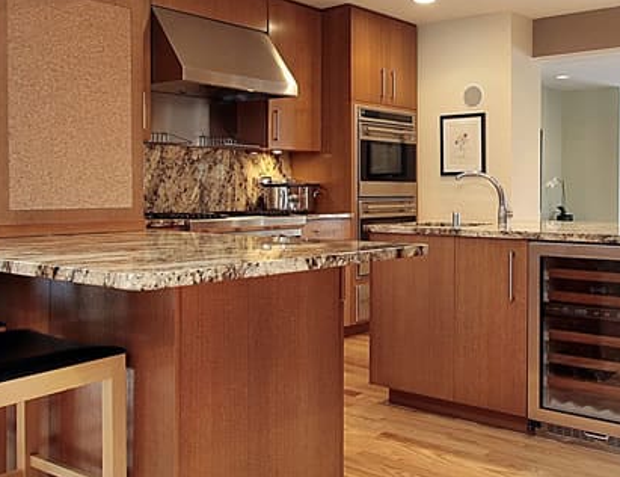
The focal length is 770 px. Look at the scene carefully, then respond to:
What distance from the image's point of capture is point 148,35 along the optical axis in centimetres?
446

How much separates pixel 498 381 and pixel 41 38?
2.30 m

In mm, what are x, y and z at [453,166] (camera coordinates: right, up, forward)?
(1106, 566, 6035)

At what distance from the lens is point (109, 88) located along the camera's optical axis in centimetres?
275

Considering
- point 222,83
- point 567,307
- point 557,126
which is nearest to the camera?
point 567,307

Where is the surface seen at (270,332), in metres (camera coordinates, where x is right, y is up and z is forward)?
(-0.11, -0.25, 2.09)

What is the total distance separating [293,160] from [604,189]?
5983mm

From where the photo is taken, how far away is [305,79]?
18.1 ft

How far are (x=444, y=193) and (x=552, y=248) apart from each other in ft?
9.77

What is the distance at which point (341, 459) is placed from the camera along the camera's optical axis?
236 cm

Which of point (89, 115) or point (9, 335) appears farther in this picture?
point (89, 115)

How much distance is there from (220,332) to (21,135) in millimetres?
1065

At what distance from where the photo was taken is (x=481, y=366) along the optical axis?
3.43 m

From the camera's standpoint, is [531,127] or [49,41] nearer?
[49,41]

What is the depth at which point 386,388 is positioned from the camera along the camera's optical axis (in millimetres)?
4032

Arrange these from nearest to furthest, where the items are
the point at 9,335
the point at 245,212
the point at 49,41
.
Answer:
1. the point at 9,335
2. the point at 49,41
3. the point at 245,212

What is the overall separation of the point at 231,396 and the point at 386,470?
116cm

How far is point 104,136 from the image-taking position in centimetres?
275

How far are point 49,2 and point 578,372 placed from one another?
2520 millimetres

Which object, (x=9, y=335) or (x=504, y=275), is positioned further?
(x=504, y=275)

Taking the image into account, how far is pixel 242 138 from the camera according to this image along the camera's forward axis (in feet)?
17.4

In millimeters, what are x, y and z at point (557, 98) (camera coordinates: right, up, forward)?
(3323, 1898, 10491)

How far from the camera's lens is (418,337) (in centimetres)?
362
